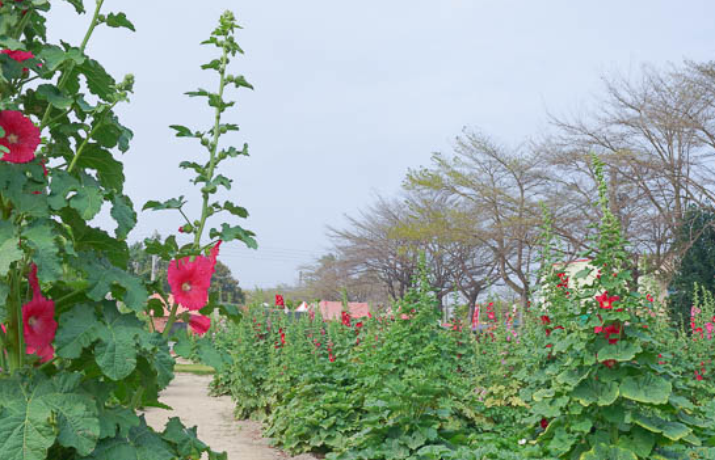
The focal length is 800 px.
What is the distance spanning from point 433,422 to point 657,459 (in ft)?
6.76

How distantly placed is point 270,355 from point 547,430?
27.5ft

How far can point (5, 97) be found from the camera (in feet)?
6.94

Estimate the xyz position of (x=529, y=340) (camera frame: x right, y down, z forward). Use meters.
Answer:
(2.00, 1.29, 9.29)

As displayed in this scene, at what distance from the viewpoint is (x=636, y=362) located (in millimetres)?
4776

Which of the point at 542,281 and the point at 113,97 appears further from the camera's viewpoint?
the point at 542,281

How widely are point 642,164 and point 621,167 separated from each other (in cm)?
67

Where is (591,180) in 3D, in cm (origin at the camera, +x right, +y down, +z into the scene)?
(730, -154, 2518)

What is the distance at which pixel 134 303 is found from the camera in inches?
78.4

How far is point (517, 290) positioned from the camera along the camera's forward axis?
2784 centimetres

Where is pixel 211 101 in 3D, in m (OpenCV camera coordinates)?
(-0.49, -0.43, 2.71)

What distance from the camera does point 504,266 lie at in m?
27.6

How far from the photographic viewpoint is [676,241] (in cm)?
2310

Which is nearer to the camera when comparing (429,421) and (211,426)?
(429,421)

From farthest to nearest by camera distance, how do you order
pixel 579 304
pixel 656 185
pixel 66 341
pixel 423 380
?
pixel 656 185 > pixel 423 380 > pixel 579 304 > pixel 66 341

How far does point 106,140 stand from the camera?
2.20 metres

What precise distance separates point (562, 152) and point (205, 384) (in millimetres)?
12944

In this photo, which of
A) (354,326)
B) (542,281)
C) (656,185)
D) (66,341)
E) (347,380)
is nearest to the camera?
(66,341)

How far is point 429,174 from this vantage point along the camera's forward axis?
92.8 feet

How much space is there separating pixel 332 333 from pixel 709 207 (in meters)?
14.4

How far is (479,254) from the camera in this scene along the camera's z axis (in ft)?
110

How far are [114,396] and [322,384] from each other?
7.44 metres

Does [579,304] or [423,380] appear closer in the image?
[579,304]
